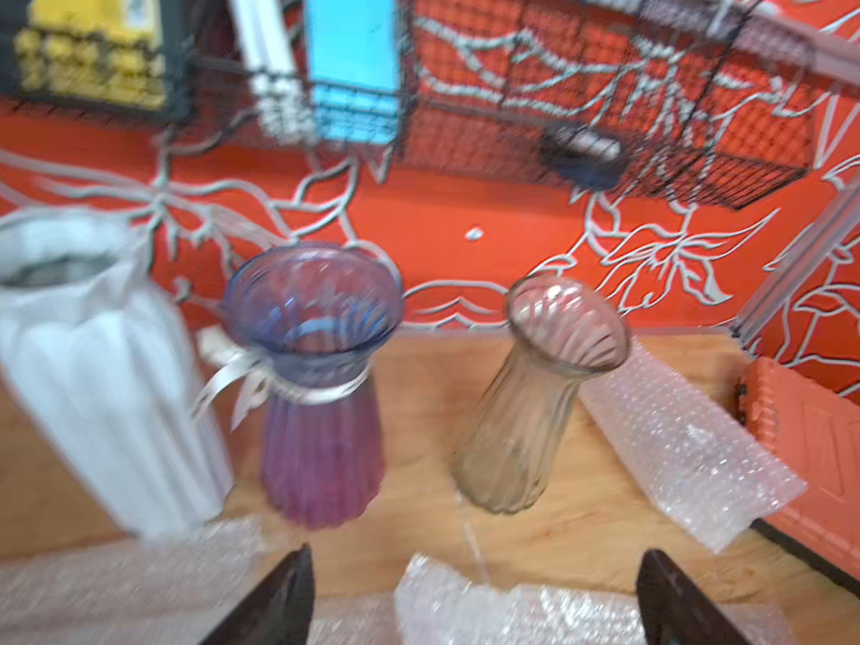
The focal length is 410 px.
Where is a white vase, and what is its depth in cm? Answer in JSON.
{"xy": [94, 392], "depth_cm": 21.3}
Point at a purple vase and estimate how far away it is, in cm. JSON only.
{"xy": [321, 430], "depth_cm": 27.6}
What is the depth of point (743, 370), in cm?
66.8
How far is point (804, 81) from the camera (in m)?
0.47
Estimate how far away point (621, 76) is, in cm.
41.5
